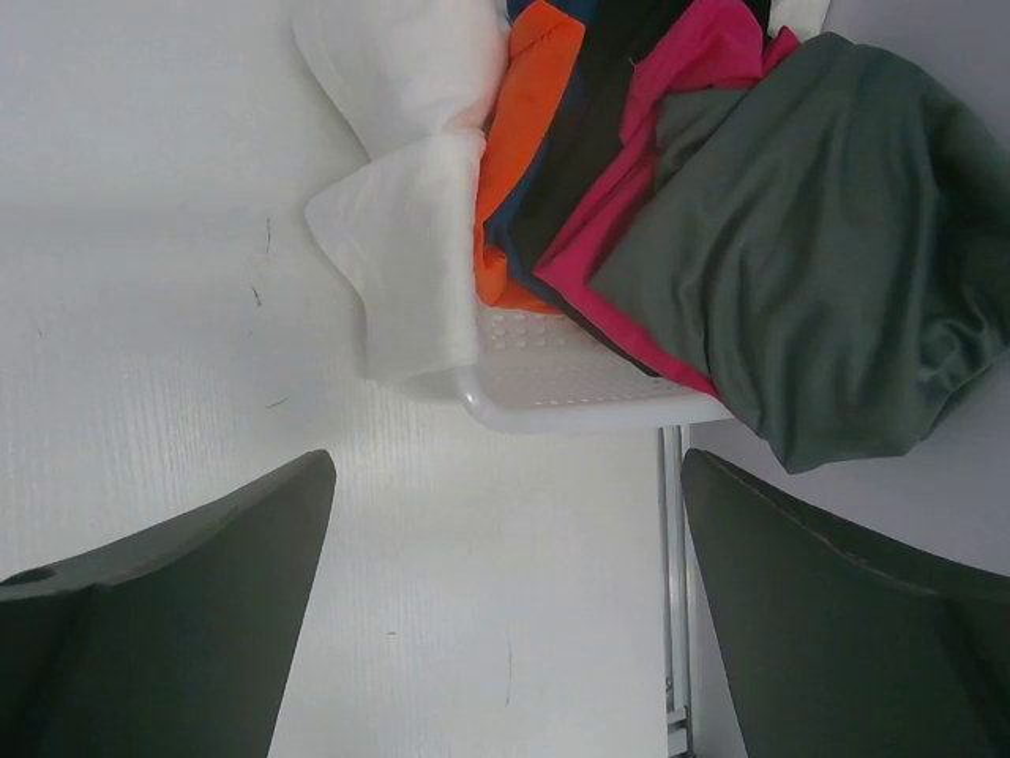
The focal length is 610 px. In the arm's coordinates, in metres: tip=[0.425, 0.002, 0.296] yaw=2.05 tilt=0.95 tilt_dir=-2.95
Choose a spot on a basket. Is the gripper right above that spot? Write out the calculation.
Basket: at (553, 387)
Spot straight below the gripper: (352, 413)
Error right in the image ≈ 0.121 m
Error up in the image ≈ 0.017 m
Image right, in the arm's axes = (cos(yaw), sin(yaw)) = (cos(2.05), sin(2.05)) = (-0.461, 0.887)
Image up, in the arm's axes = (-sin(yaw), cos(yaw)) = (-0.887, -0.461)
Move = error right × image right + error up × image up = 0.121 × (-0.461, 0.887) + 0.017 × (-0.887, -0.461) = (-0.071, 0.099) m
Goal = tip + move = (0.425, 0.002) + (-0.071, 0.099) = (0.354, 0.101) m
Length of the move = √((-0.071)² + 0.099²) = 0.122 m
Lined up (within 0.02 m)? 0.122 ≥ 0.02, so no
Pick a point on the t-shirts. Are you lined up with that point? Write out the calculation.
T-shirts: at (632, 176)
Spot straight below the gripper: (352, 413)
Error right in the image ≈ 0.144 m
Error up in the image ≈ 0.140 m
Image right, in the arm's axes = (cos(yaw), sin(yaw)) = (cos(2.05), sin(2.05)) = (-0.461, 0.887)
Image up, in the arm's axes = (-sin(yaw), cos(yaw)) = (-0.887, -0.461)
Move = error right × image right + error up × image up = 0.144 × (-0.461, 0.887) + 0.140 × (-0.887, -0.461) = (-0.191, 0.063) m
Goal = tip + move = (0.425, 0.002) + (-0.191, 0.063) = (0.234, 0.065) m
Length of the move = √((-0.191)² + 0.063²) = 0.201 m
Lined up (within 0.02 m)? 0.201 ≥ 0.02, so no
